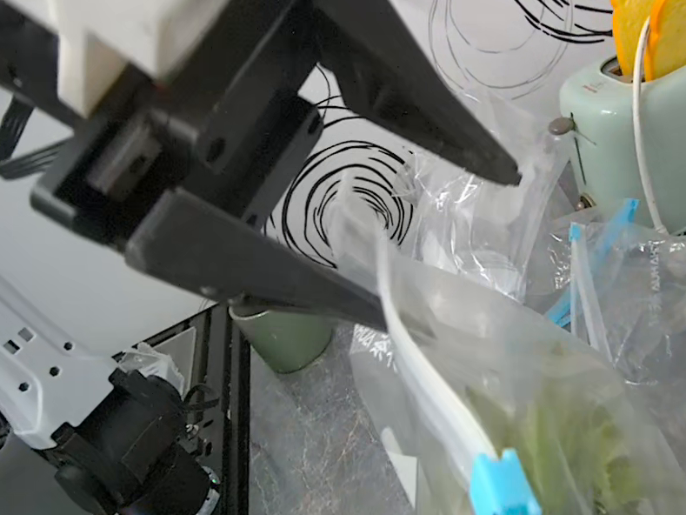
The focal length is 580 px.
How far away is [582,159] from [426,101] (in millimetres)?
418

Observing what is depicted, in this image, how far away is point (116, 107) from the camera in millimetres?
171

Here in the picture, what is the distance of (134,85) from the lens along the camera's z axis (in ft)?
0.560

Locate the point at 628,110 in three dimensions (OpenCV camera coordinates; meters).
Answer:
(0.249, -0.122, 0.465)

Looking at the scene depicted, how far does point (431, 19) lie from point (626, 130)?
0.332 metres

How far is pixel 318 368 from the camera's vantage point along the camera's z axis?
2.198 ft

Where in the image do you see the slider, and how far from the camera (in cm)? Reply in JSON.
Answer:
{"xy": [505, 496], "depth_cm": 9.3}

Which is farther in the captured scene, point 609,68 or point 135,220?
point 609,68

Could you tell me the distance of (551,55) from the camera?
749 millimetres

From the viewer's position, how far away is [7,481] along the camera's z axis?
774 mm

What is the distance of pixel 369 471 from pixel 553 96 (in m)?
0.532

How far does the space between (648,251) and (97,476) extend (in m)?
0.460

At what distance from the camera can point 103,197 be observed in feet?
0.583

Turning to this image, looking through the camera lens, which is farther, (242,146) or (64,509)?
(64,509)

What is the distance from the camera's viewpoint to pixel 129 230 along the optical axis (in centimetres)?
18.2

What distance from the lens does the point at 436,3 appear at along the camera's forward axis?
71.3 cm

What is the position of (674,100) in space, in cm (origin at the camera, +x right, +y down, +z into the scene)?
(29.2, -13.1, 45.8)

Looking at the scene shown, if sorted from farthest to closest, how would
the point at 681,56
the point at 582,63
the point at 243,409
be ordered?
the point at 582,63 > the point at 243,409 > the point at 681,56
